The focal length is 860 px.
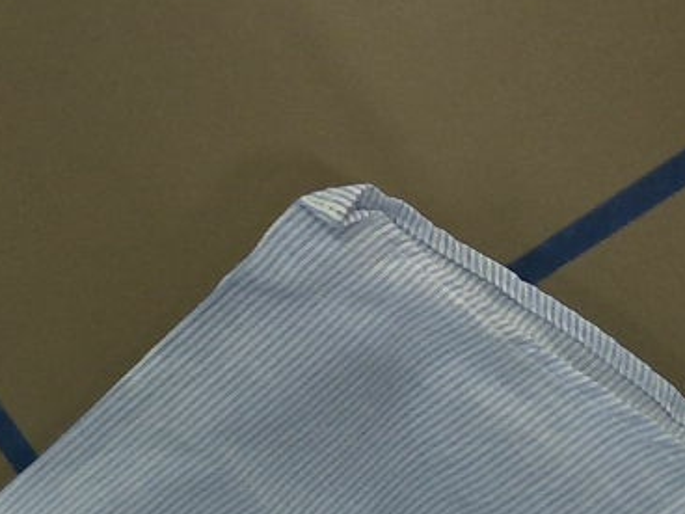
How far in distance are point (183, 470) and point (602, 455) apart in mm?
130

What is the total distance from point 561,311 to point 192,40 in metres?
0.144

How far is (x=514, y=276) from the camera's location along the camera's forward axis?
0.264 meters

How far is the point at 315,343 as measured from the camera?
0.259m

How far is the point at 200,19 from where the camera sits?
0.280 meters

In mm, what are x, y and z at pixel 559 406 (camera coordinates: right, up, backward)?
(64, -44, -254)

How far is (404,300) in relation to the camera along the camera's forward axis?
10.01 inches

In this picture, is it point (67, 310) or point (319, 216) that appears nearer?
point (319, 216)

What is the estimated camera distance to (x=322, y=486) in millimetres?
268

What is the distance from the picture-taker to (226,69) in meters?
0.279

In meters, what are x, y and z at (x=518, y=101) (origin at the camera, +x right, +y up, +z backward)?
(0.054, 0.048, -0.272)

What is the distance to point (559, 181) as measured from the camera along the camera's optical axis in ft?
0.889

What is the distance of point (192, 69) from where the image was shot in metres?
0.280

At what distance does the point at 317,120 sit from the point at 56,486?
14.8 centimetres

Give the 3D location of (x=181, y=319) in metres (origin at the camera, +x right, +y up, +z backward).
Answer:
(-0.053, -0.021, -0.283)

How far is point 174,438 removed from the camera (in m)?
0.273

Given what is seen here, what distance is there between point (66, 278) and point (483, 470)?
149 millimetres

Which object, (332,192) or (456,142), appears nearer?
(332,192)

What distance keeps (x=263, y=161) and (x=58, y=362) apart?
0.097m

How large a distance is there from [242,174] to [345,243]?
0.153ft

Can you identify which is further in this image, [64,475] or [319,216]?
[64,475]
